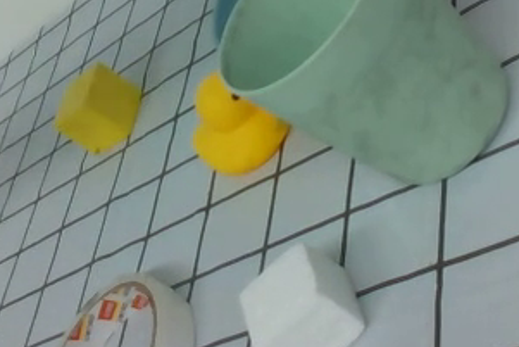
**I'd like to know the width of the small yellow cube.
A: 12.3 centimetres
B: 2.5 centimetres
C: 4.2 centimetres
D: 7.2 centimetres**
C: 4.2 centimetres

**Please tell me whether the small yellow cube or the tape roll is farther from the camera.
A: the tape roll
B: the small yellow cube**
B: the small yellow cube

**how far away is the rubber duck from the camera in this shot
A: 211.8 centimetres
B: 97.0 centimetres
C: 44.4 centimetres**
C: 44.4 centimetres

